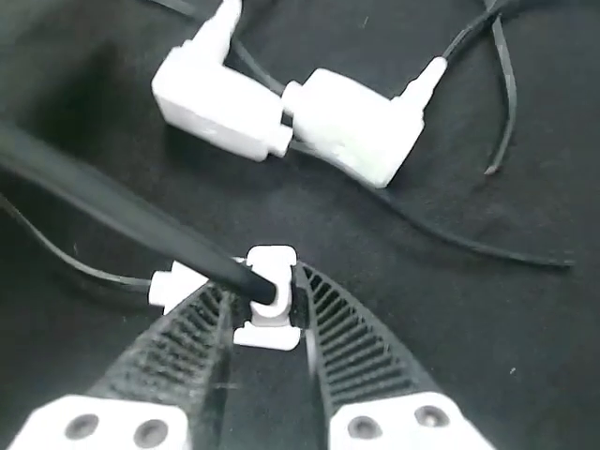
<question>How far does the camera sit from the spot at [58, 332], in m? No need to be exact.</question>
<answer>~0.16 m</answer>
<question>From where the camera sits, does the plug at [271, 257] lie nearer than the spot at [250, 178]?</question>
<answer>yep</answer>
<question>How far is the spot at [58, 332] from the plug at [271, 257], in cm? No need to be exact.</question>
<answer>~9 cm</answer>
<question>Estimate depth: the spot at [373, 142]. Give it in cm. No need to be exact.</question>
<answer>~16 cm</answer>
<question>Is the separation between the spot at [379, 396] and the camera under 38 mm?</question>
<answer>nope</answer>
